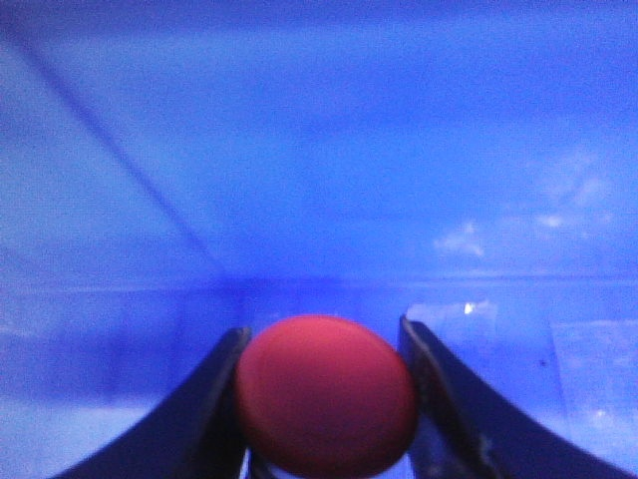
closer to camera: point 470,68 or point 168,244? point 470,68
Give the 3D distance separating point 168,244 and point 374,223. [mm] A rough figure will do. 64
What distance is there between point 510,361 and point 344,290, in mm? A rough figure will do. 61
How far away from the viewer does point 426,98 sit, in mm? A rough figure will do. 87
